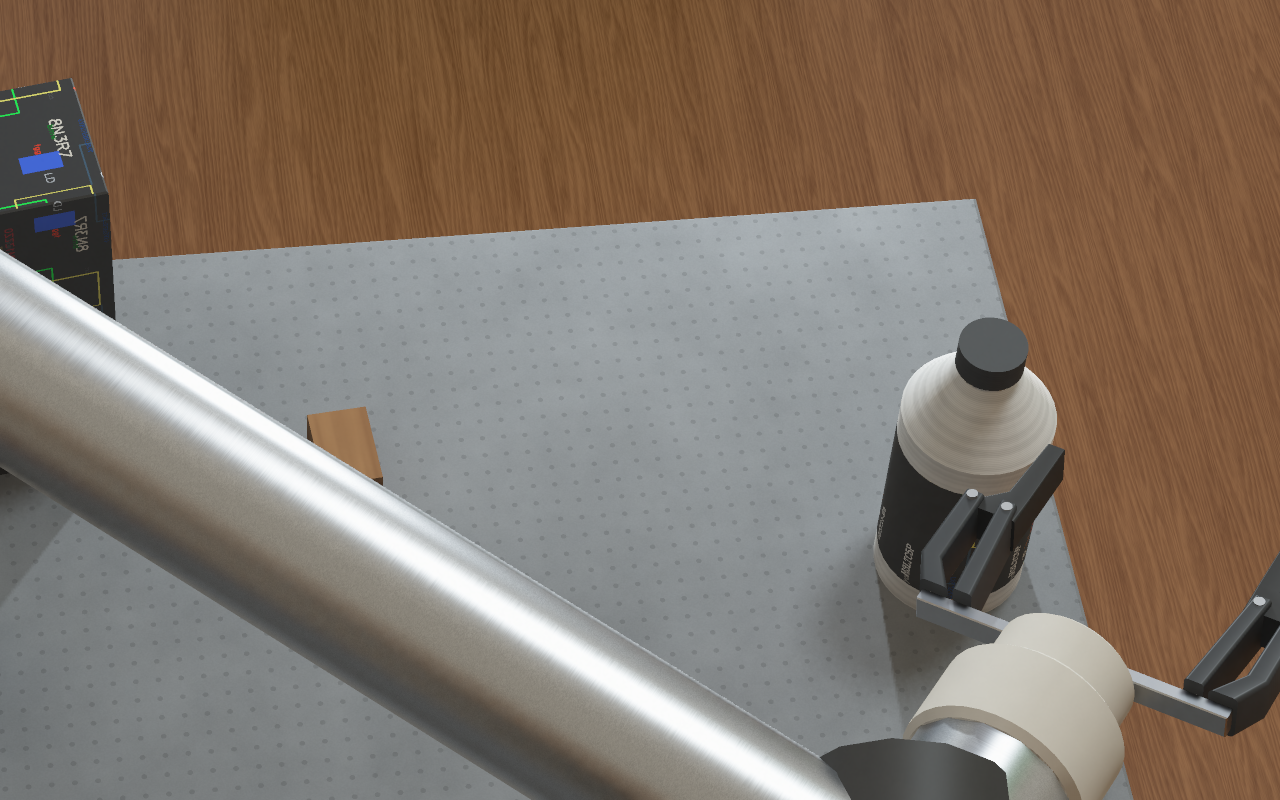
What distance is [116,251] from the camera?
3111 mm

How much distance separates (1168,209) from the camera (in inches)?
126.40

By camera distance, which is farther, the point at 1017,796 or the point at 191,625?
the point at 191,625

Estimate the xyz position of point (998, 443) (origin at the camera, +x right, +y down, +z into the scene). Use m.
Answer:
(0.154, 0.019, 1.734)

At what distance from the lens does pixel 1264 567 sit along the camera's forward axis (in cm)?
299.8

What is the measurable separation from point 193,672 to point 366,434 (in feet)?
0.454

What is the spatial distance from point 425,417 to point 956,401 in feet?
0.901

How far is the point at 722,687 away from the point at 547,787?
1.192 feet

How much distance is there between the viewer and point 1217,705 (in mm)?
1503

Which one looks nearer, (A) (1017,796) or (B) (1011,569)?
(A) (1017,796)

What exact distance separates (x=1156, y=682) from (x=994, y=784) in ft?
0.344

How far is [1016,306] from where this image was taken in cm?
313.8

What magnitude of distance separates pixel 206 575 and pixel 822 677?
424mm

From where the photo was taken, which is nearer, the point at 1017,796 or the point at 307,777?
the point at 1017,796

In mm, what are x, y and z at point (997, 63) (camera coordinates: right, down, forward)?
(292, -275, 3296)

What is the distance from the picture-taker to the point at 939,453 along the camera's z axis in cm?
174.0

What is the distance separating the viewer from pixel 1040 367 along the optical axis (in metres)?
3.102

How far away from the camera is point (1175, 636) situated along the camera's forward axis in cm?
295.4

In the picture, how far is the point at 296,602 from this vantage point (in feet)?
4.724

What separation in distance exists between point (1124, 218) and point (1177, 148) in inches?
3.59

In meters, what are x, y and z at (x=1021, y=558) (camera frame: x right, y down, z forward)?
(0.172, 0.071, 1.815)
